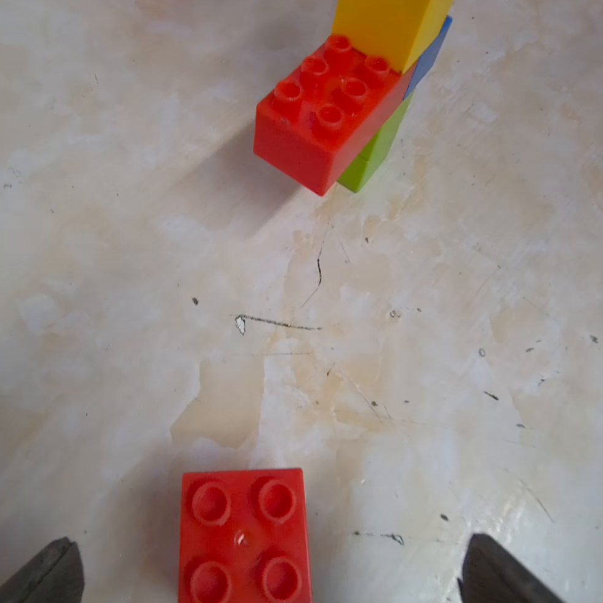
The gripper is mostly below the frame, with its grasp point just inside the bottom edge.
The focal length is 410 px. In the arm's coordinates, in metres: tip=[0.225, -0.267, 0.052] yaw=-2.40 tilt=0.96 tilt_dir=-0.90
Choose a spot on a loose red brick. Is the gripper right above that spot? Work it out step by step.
Loose red brick: at (245, 547)
Spot straight below the gripper: (263, 563)
Offset right in the image ≈ -0.004 m
Offset up in the image ≈ 0.003 m
Image right, in the arm's axes = (cos(yaw), sin(yaw)) = (cos(-2.40), sin(-2.40)) = (-0.737, -0.675)
Image up, in the arm's axes = (-sin(yaw), cos(yaw)) = (0.675, -0.737)
Move = offset right × image right + offset up × image up = -0.004 × (-0.737, -0.675) + 0.003 × (0.675, -0.737) = (0.005, 0.000) m
Goal = tip + move = (0.225, -0.267) + (0.005, 0.000) = (0.230, -0.267) m
Distance to move = √(0.005² + 0.000²) = 0.005 m
Lined up (within 0.02 m)? 0.005 < 0.02, so yes
